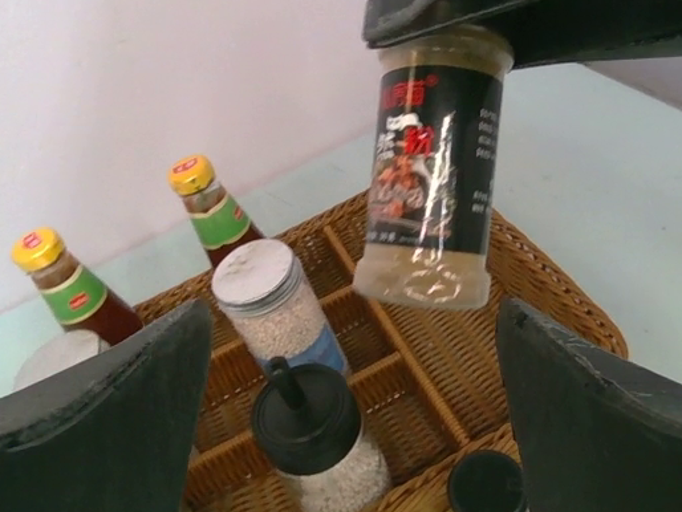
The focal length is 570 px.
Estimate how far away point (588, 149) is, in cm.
60.9
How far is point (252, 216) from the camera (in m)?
0.69
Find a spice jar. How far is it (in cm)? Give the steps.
Position in the image: (421, 268)
Edges: (374, 158), (493, 171)
Size in pixels = √((493 − 374)² + (171 − 158)²) = 120 px
Actual size ≈ 3.3 cm
Depth = focal length × actual size / size in pixels = 570 × 3.3 / 120 = 15.7 cm
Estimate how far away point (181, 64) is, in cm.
61.9
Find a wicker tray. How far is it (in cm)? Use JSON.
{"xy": [425, 382], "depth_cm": 38.6}
